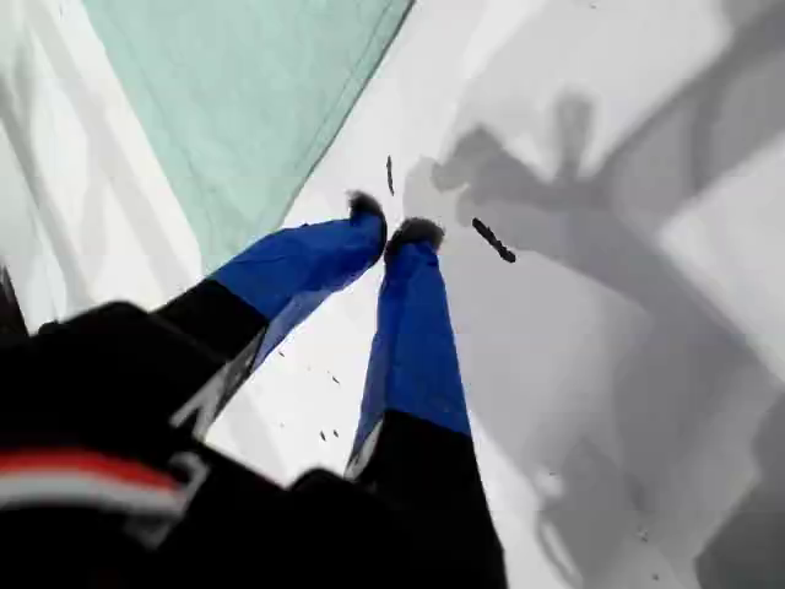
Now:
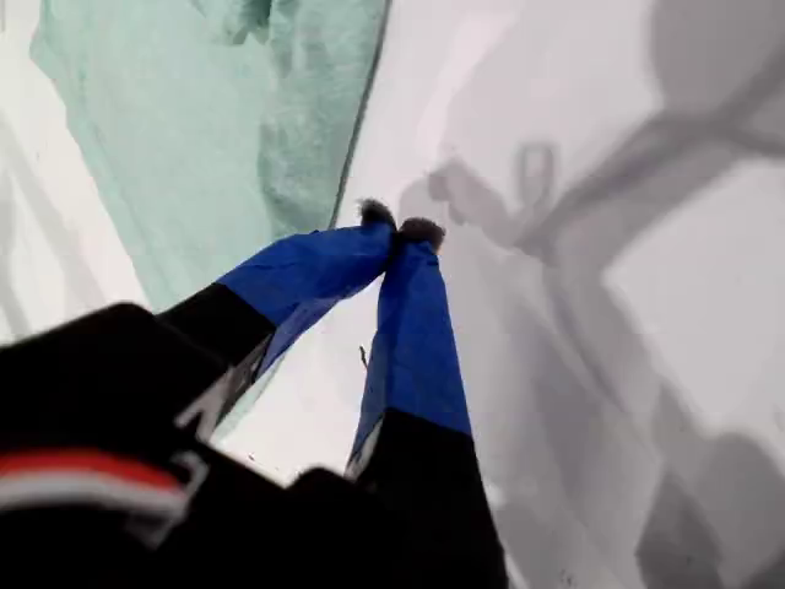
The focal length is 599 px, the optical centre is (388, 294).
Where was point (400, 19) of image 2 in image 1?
out of view
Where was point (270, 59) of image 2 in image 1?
out of view
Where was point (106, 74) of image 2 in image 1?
out of view
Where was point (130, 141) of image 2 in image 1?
out of view
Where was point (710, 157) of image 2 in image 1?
out of view
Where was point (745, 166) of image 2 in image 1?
out of view
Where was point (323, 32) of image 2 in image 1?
out of view
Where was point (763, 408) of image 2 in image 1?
out of view
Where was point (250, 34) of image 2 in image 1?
out of view
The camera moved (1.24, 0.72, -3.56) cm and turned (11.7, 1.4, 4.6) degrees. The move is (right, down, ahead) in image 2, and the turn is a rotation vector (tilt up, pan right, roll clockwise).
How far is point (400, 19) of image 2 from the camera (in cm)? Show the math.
Match in image 1: out of view, so can't triangulate
Depth ≈ 19.0 cm
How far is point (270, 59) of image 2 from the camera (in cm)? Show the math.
Match in image 1: out of view, so can't triangulate
Depth ≈ 23.1 cm
